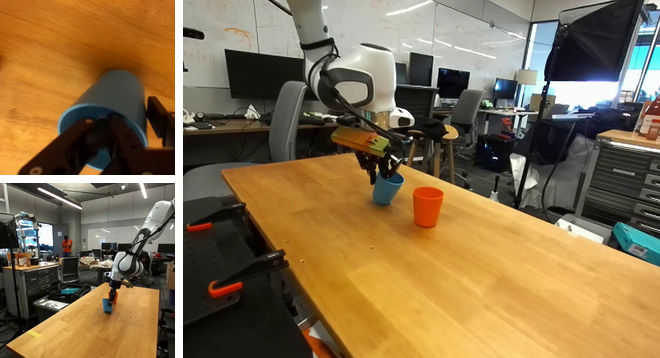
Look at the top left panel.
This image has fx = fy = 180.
In terms of distance to the camera, between point <126, 56> and the blue cup at <116, 91> the larger belongs to point <126, 56>.
In terms of distance to the camera, between point <21, 94> and point <10, 41> the larger belongs to point <21, 94>.
In terms of distance to the camera, between point <125, 88> and point <168, 150> the larger belongs to point <125, 88>.
In terms of distance to the camera, between point <62, 31> and point <23, 160> the larger belongs to point <23, 160>.
The direct distance between the blue cup at <116, 91> and point <10, 41> works out to one hundred twenty-one millimetres.
